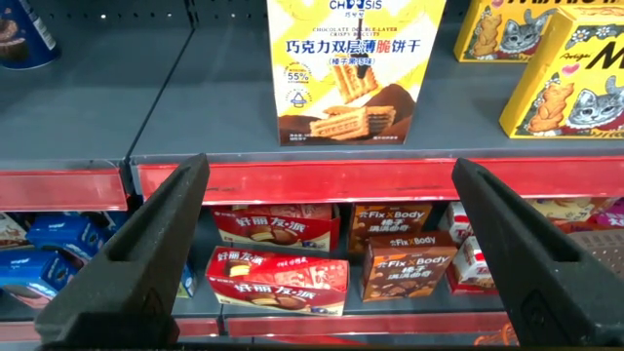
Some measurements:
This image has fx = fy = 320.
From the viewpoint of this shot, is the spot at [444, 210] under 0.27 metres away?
No
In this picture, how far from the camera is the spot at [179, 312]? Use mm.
579 millimetres
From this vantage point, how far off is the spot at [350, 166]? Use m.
0.279 metres
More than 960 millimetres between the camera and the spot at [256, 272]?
No
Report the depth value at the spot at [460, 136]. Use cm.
30.3 centimetres
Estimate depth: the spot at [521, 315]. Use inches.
3.2 inches
